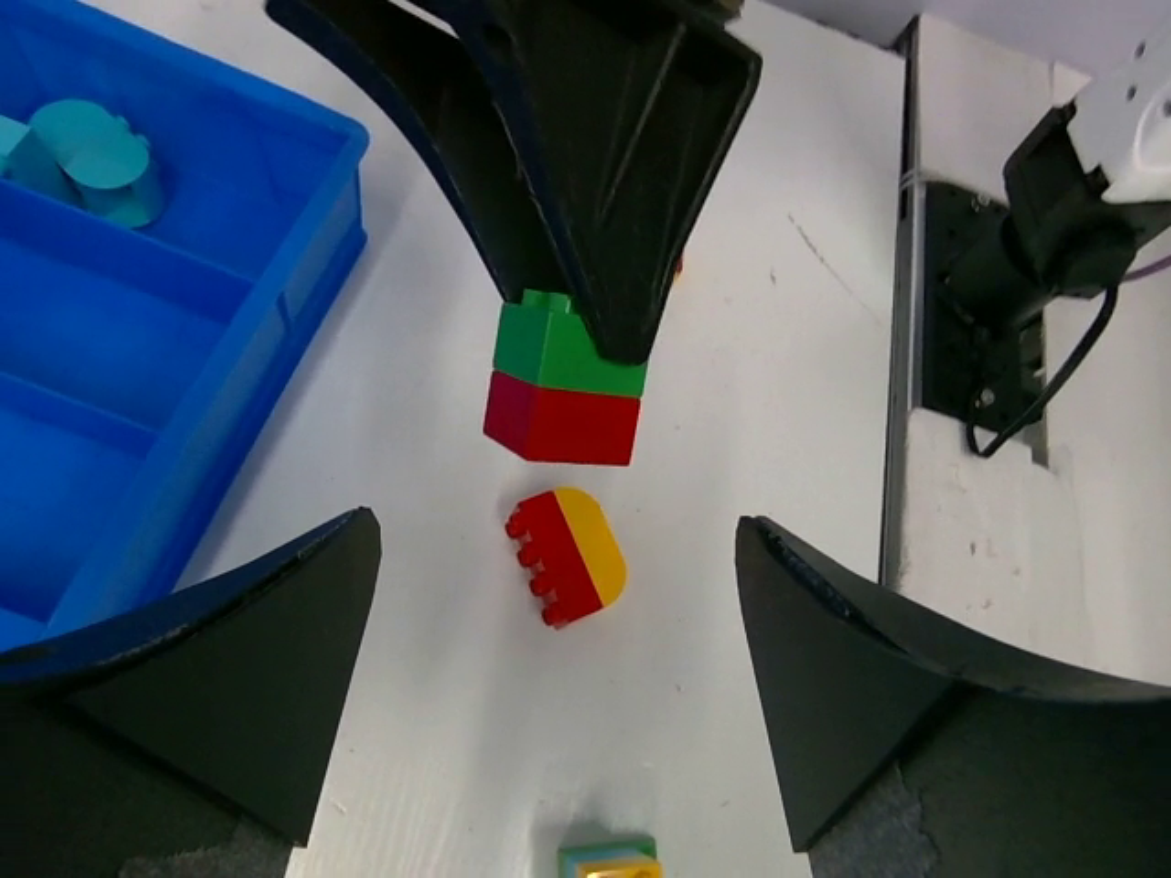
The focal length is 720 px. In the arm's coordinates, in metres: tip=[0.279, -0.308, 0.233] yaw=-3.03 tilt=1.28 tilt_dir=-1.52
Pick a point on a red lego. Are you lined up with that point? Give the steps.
Red lego: pixel (546, 425)
Spot straight below the gripper: (487, 649)
Error right in the picture: about 0.000 m
Error up in the picture: about 0.031 m
Picture right, in the arm's axes = (cos(yaw), sin(yaw)) = (cos(-3.03), sin(-3.03)) = (-0.994, -0.111)
Picture up, in the arm's axes = (-sin(yaw), cos(yaw)) = (0.111, -0.994)
Move = error right * picture right + error up * picture up = 0.000 * (-0.994, -0.111) + 0.031 * (0.111, -0.994) = (0.003, -0.031) m
Target = tip + move = (0.279, -0.308) + (0.003, -0.031) = (0.282, -0.339) m
Distance to move = sqrt(0.003^2 + (-0.031)^2) = 0.031 m
Lined up (within 0.02 m)? 0.031 >= 0.02, so no
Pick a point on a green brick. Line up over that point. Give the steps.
Green brick: pixel (546, 348)
Spot straight below the gripper: (487, 649)
Error right in the picture: about -0.002 m
Error up in the picture: about 0.046 m
Picture right, in the arm's axes = (cos(yaw), sin(yaw)) = (cos(-3.03), sin(-3.03)) = (-0.994, -0.111)
Picture up, in the arm's axes = (-sin(yaw), cos(yaw)) = (0.111, -0.994)
Move = error right * picture right + error up * picture up = -0.002 * (-0.994, -0.111) + 0.046 * (0.111, -0.994) = (0.007, -0.046) m
Target = tip + move = (0.279, -0.308) + (0.007, -0.046) = (0.286, -0.354) m
Distance to move = sqrt(0.007^2 + (-0.046)^2) = 0.047 m
Lined up to begin with (within 0.02 m)? 0.047 >= 0.02, so no
